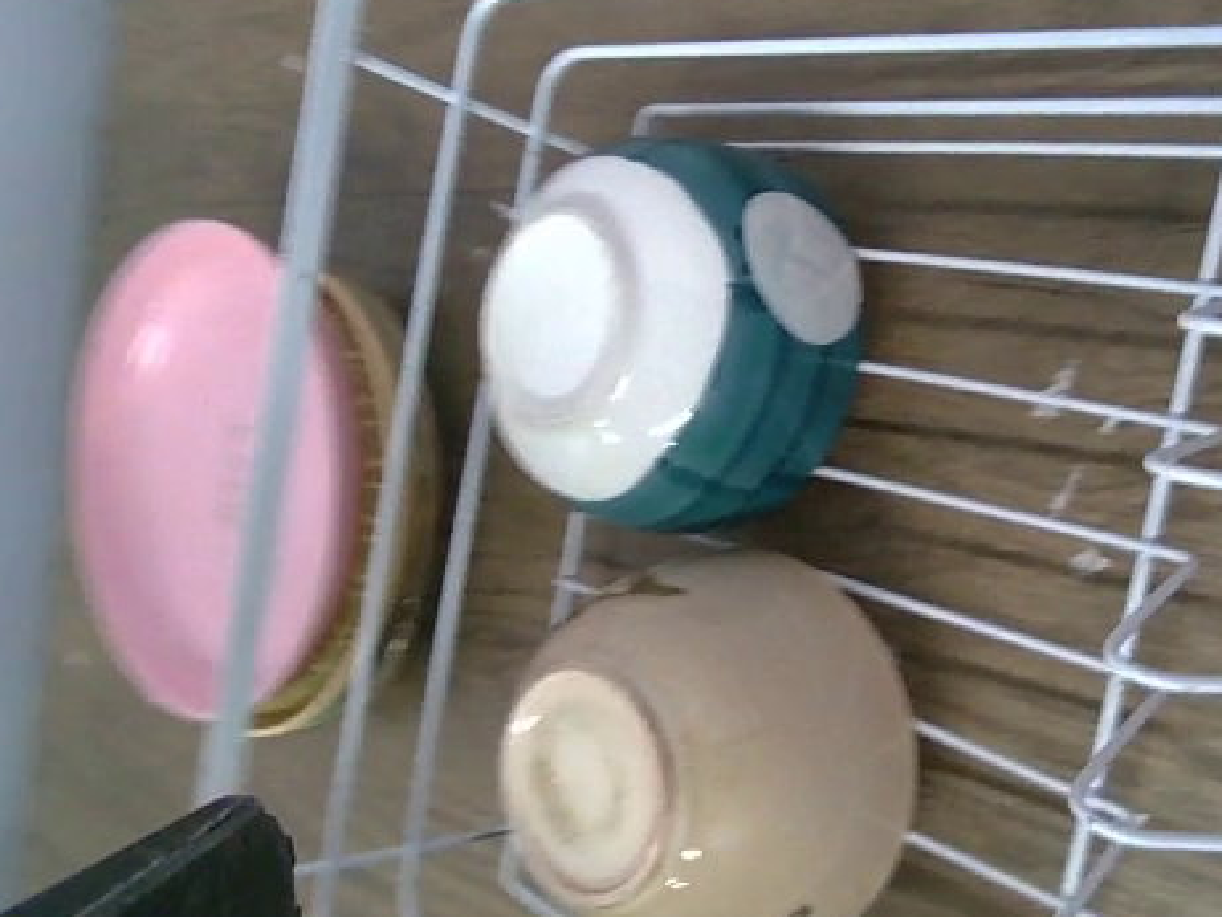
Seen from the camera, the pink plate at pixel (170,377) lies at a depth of 456 millimeters.
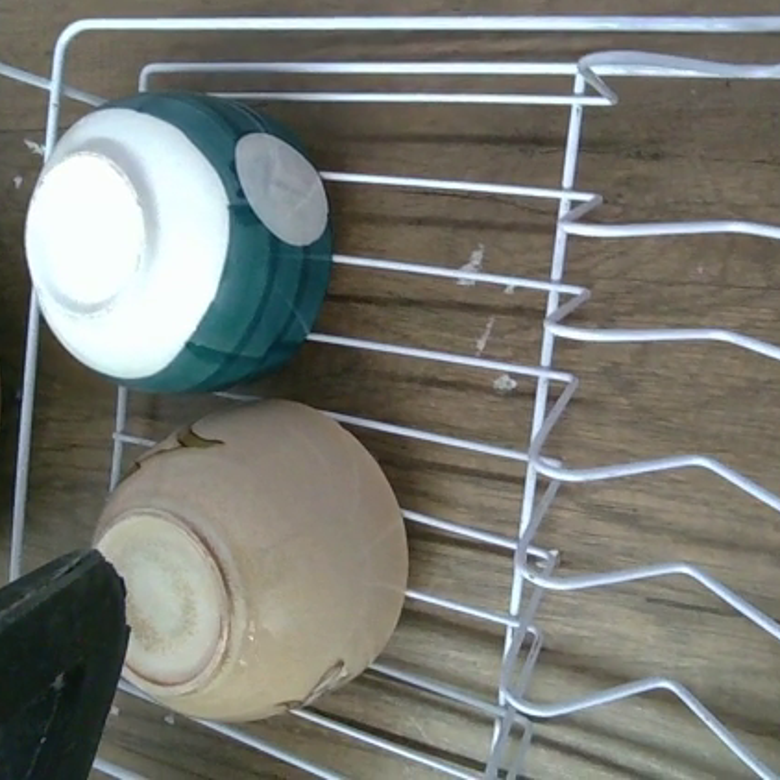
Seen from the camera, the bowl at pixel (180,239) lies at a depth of 226 millimeters.
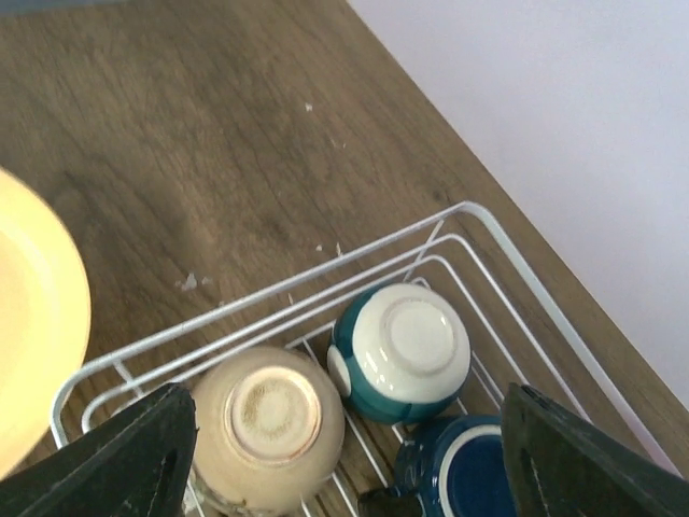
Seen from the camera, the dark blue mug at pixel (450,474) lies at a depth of 243 millimeters.
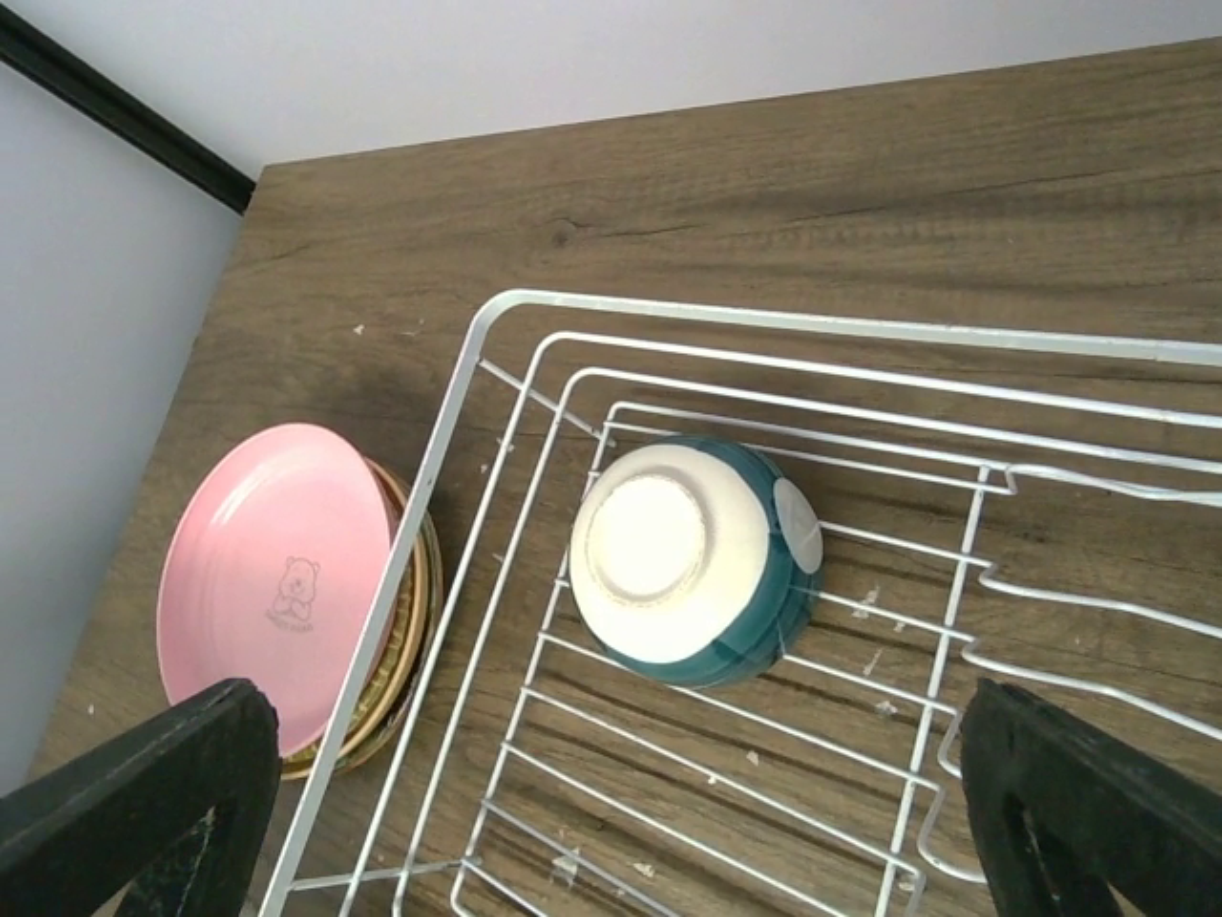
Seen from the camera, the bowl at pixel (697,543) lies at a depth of 297 millimeters.
